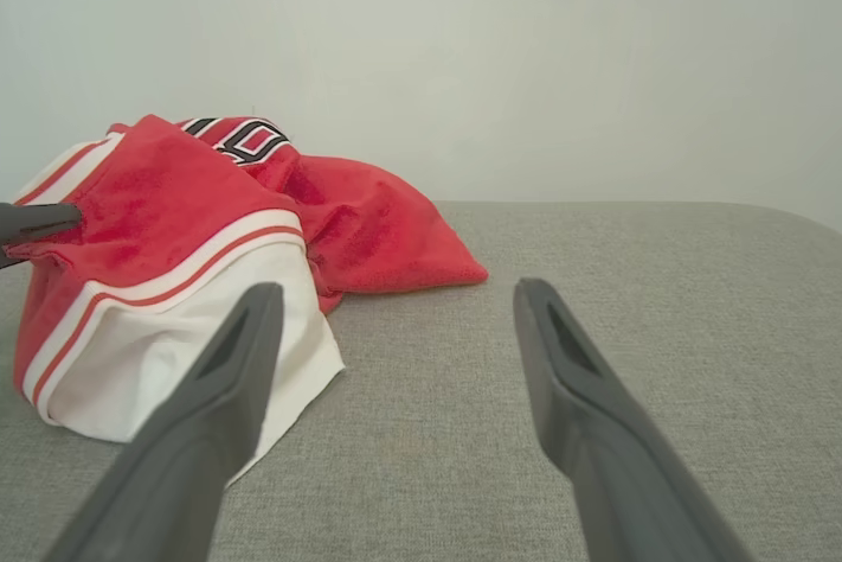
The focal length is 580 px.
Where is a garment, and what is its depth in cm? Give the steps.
Position in the image: (220, 212)
Endpoints: (35, 405), (343, 160)
Size in pixels = √((343 - 35)² + (405 - 160)²) = 394 px
Real size ≈ 19.2 cm
Distance from the camera = focal length × real size / size in pixels = 580 × 19.2 / 394 = 28.3 cm
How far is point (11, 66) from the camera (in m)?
0.571
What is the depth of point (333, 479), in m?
0.228
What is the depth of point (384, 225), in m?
0.318
